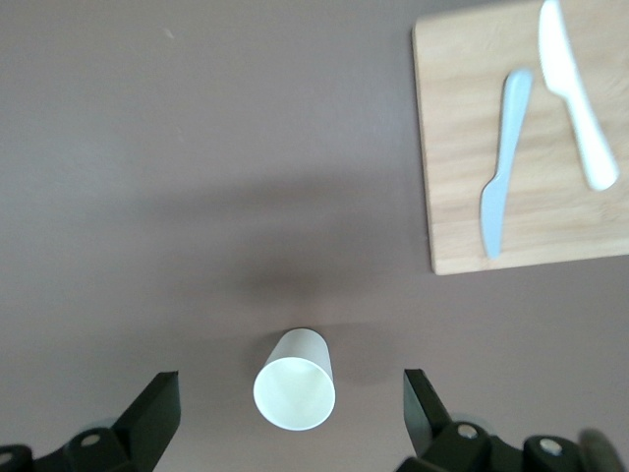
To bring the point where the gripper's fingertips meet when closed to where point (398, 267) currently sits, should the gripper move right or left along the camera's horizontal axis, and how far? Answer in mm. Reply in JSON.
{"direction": "right", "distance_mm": 96}

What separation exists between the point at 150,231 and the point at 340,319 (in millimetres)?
226

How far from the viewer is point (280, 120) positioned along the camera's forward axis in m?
0.374

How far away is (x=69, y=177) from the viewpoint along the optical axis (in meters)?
0.401

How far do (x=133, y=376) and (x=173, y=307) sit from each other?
0.351 feet

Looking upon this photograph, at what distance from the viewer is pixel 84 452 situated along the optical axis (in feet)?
0.321

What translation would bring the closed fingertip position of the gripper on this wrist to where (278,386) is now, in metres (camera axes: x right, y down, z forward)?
(-0.028, 0.093, 0.224)

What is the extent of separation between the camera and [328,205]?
15.33 inches

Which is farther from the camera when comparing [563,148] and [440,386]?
[440,386]

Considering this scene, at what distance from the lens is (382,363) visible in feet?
1.395

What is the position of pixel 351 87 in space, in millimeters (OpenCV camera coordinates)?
(33, -144, 363)

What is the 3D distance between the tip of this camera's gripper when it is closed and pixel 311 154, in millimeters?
258

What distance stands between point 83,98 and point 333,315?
1.123 ft

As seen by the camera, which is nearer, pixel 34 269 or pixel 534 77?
pixel 534 77

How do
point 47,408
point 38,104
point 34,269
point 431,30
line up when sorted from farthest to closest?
point 47,408 → point 34,269 → point 38,104 → point 431,30

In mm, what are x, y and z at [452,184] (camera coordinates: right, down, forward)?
(132, -52, 369)

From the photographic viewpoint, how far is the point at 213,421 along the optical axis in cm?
45.7

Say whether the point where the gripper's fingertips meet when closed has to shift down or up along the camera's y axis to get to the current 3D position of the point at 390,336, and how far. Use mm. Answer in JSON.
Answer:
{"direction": "down", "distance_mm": 49}

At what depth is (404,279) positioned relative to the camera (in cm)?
40.1

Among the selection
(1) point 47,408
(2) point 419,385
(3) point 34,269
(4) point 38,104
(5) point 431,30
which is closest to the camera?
(2) point 419,385

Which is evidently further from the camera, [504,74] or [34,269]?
[34,269]

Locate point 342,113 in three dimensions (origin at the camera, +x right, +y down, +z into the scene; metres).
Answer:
(0.025, -0.120, 0.369)

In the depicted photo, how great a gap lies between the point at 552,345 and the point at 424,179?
23.1 cm

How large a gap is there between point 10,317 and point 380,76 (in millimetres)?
495

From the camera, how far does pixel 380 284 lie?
0.405 m

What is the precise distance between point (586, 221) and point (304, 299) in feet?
0.961

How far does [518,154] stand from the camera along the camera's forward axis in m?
0.359
